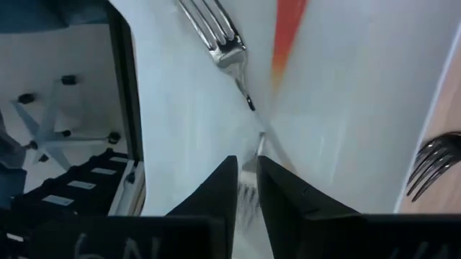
In camera terms, does the TCP go up or down to point at the blurred red-orange handle at <286, 29>?
[a] down [b] up
[b] up
If we only count the gripper's forward direction, how far is the blurred red-orange handle at <286, 29> from the fingertips?
[a] 7.3 cm [b] 3.5 cm
[a] 7.3 cm
From the wrist camera view, is the blurred red-orange handle at <286, 29> on the gripper's left side?
[a] Yes [b] No
[b] No
